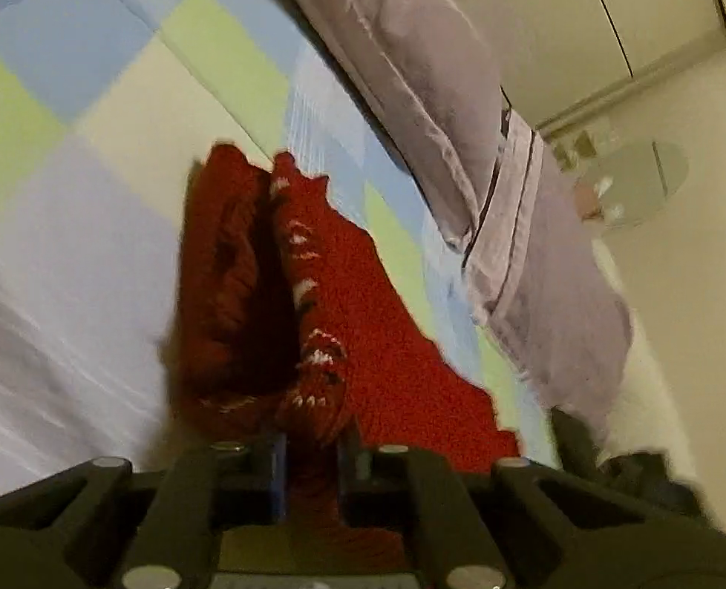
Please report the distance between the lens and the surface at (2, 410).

Around 13.0 cm.

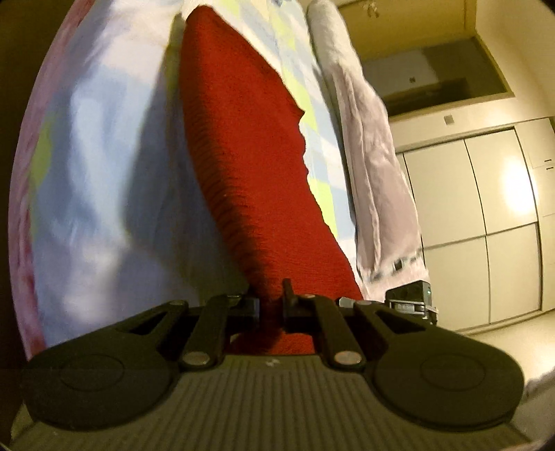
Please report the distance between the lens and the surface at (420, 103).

Around 253.1 cm.

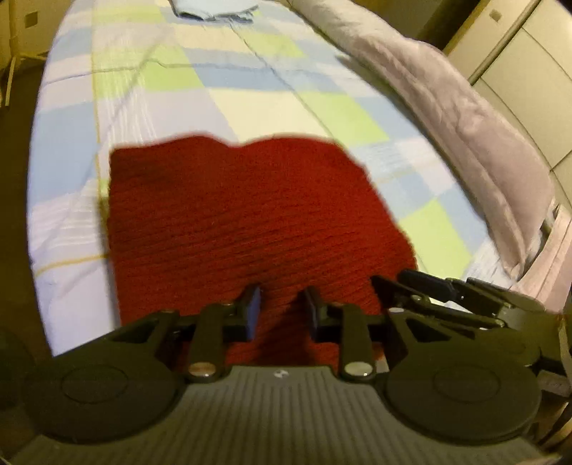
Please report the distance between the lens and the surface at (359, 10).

Around 69.7 cm.

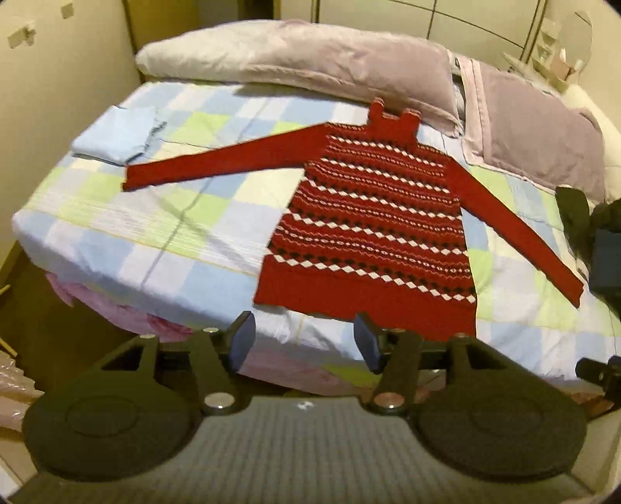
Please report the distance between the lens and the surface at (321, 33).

Around 82.3 cm.

